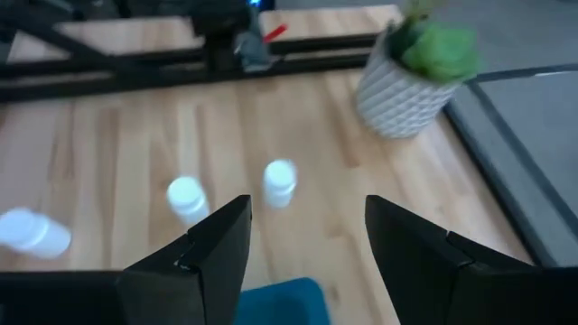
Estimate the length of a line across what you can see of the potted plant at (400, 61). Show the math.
Actual span ≈ 13.2 cm
Opposite edges: (376, 39), (446, 102)
Span in pixels = sqrt((446 - 376)^2 + (102 - 39)^2) = 94 px
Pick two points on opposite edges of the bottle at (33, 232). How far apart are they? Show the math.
Actual span ≈ 4.4 cm
Opposite edges: (27, 252), (40, 214)
Span in pixels = sqrt((40 - 27)^2 + (252 - 214)^2) = 40 px
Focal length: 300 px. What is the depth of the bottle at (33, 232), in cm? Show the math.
Distance = focal length * actual span / span in pixels = 300 * 4.4 / 40 = 33.0 cm
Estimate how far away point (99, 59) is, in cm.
42.6
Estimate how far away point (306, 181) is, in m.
0.43
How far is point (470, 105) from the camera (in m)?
1.76
